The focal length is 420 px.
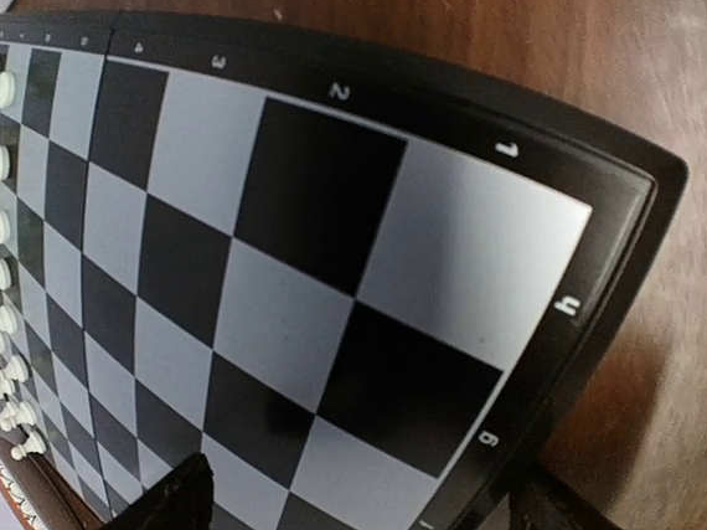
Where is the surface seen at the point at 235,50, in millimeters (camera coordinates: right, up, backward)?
(-26, 46, -80)

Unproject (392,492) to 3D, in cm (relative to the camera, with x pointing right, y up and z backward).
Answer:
(0.9, -5.3, -8.8)

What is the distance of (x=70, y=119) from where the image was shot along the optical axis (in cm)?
11.0

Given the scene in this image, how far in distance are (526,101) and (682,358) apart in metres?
0.06

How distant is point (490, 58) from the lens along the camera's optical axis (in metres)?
0.07

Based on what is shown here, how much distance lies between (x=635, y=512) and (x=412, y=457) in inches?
2.59

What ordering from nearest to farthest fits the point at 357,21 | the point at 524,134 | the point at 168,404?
the point at 524,134, the point at 357,21, the point at 168,404

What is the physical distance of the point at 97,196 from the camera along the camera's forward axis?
0.11 metres

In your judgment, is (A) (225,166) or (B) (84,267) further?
(B) (84,267)

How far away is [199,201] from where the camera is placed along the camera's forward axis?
0.09 m

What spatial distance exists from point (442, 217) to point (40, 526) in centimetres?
55.7

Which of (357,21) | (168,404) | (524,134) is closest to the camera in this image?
(524,134)

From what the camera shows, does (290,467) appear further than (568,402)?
Yes

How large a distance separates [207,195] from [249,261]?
0.060ft

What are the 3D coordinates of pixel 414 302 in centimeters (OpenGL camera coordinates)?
(1.1, -0.7, -7.6)

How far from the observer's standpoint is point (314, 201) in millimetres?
79

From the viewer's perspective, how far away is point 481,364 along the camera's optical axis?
7.3 centimetres

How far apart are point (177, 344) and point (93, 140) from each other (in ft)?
0.22

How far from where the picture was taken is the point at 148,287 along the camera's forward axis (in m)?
0.11

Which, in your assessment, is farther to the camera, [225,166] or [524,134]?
[225,166]

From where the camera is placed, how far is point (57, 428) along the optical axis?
178 millimetres

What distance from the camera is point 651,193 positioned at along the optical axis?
0.184ft
